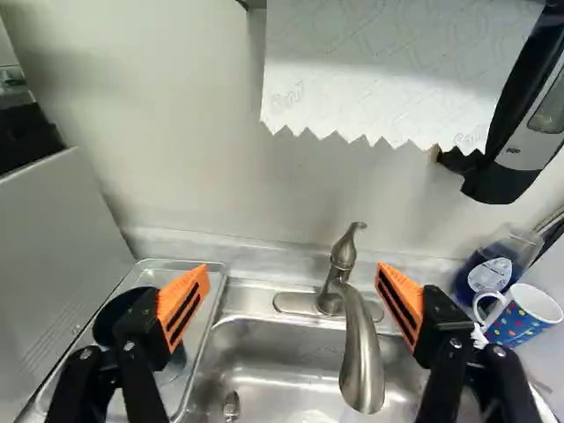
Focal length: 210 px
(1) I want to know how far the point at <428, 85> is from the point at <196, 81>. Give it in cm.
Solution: About 33.6 cm apart.
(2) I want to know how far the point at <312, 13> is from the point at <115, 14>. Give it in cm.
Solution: About 33.8 cm apart.
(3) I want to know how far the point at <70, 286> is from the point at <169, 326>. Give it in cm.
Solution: About 39.6 cm apart.
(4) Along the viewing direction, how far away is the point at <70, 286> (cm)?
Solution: Roughly 36.2 cm from the viewpoint.
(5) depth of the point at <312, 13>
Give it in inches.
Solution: I'd say 6.2 in.
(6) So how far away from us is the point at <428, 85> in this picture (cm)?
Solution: 17.5 cm from the camera.
